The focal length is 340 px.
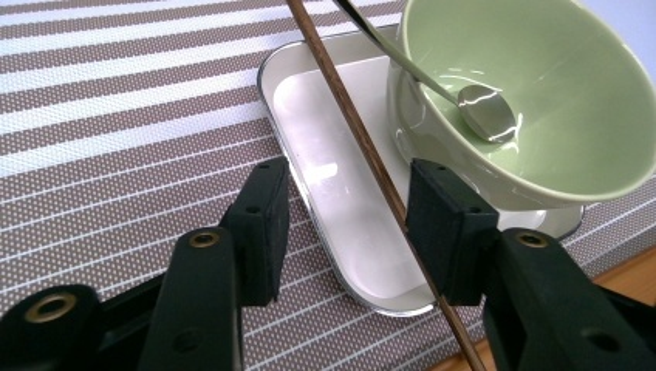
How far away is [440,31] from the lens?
176mm

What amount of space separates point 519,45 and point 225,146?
169 mm

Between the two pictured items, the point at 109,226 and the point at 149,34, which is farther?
the point at 149,34

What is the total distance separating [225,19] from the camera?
0.204 m

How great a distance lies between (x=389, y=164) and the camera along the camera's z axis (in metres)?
0.182

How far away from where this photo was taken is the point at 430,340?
153 mm

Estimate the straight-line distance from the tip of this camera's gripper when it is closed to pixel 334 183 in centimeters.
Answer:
6.2

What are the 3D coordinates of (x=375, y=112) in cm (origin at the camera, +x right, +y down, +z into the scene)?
(2.7, -4.3, 19.5)

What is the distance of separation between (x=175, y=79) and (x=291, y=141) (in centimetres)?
7.2

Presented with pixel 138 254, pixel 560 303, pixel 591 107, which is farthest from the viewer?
pixel 591 107

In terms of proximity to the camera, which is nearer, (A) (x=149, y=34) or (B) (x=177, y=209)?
(B) (x=177, y=209)

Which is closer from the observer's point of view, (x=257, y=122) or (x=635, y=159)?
(x=635, y=159)

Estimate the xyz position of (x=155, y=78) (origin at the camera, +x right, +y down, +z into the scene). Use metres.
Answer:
(-0.093, -0.058, 0.179)

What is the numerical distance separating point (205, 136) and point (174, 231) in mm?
51

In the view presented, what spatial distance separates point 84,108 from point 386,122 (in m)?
0.157

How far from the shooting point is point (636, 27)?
29.4cm

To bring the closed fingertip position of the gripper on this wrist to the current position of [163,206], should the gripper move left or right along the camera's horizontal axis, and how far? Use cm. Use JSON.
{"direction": "left", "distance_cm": 8.6}

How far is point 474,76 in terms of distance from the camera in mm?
198

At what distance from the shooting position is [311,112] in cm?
18.7

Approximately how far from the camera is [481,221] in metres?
0.073

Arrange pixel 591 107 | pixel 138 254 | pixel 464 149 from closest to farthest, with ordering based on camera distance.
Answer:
pixel 464 149, pixel 138 254, pixel 591 107

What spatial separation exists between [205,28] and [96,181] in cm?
10.7

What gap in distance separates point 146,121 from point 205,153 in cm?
3.4

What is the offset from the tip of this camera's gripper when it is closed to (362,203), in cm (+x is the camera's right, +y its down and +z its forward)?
(0.8, 0.7, 6.0)

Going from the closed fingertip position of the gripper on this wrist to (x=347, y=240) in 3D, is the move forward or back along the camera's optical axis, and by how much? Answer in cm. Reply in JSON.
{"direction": "forward", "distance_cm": 5.1}

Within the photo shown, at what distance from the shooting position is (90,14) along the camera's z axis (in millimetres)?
187

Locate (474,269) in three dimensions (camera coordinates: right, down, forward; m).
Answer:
(0.034, 0.020, 0.078)
